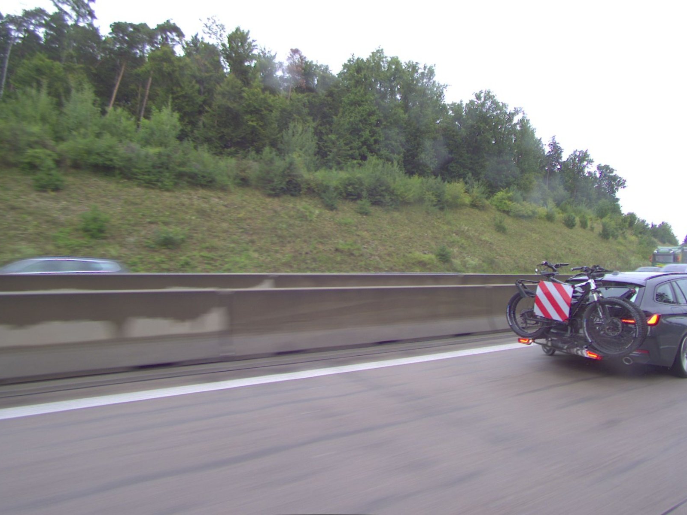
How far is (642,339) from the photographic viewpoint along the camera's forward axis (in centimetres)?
514

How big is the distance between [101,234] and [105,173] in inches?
343

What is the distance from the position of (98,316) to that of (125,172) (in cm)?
3282

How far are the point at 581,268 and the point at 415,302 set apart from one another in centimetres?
185

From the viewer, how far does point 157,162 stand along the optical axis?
35.2m

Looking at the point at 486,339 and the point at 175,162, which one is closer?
the point at 486,339

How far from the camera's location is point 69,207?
27806mm

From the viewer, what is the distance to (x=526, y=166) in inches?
189

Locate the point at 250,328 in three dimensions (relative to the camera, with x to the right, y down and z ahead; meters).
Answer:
(-1.46, 1.06, 6.54)

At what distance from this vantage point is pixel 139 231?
2832 cm

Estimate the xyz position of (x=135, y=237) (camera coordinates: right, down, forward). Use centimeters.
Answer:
(-1390, -130, 2771)

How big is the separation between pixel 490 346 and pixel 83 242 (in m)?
27.4

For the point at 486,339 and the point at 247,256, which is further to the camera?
the point at 247,256

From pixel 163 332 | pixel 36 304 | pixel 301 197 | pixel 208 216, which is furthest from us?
pixel 301 197

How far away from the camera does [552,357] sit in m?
4.78

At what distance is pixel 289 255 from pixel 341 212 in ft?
35.8

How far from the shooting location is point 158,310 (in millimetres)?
5811

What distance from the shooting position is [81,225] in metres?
26.3

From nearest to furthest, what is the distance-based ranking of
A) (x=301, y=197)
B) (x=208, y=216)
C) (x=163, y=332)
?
1. (x=163, y=332)
2. (x=208, y=216)
3. (x=301, y=197)

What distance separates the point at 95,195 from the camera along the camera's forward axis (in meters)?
29.9

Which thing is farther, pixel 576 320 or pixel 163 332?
pixel 163 332

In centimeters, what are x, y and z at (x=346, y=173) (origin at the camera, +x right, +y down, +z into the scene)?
(24, -878, 4601)

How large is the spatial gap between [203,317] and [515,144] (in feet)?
15.3
